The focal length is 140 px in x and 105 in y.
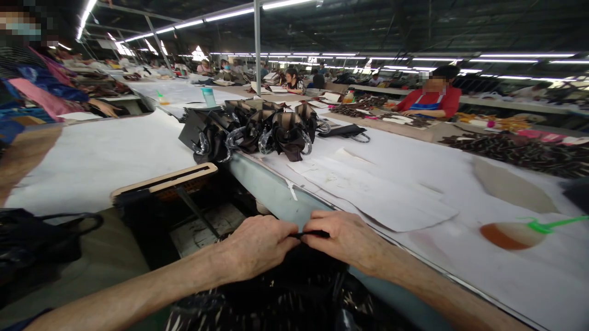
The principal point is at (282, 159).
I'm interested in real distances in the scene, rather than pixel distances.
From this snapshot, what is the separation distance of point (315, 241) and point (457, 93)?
2.061m

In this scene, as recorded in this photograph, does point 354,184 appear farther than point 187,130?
No

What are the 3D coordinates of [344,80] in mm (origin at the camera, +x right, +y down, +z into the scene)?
(1912, -3243, 4403)

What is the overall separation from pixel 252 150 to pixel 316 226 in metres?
0.434

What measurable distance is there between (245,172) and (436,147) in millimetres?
1047

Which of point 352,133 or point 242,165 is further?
point 352,133

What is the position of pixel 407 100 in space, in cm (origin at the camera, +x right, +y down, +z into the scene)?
(132.0, -82.7, 150.5)

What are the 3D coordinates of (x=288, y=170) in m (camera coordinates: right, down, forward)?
(0.020, 0.053, 0.508)

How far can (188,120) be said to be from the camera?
59.4 cm

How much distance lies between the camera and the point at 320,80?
181.33 inches

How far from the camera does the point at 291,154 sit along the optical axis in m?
0.546

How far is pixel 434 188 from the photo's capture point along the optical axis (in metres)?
0.500

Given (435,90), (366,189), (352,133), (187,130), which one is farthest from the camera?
(435,90)

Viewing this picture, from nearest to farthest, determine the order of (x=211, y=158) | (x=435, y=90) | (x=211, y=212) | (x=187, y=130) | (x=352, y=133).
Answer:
(x=211, y=158)
(x=187, y=130)
(x=352, y=133)
(x=211, y=212)
(x=435, y=90)

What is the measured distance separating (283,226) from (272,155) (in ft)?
1.404

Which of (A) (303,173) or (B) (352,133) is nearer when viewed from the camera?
(A) (303,173)

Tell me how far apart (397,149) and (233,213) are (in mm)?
1147

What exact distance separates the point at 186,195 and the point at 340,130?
79.7 cm

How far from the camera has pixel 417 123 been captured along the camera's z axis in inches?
47.27

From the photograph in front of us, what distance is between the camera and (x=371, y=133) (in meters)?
0.899

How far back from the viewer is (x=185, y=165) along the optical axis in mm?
540

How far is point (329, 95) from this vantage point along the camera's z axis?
2.032 m

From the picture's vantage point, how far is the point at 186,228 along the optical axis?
3.002 feet
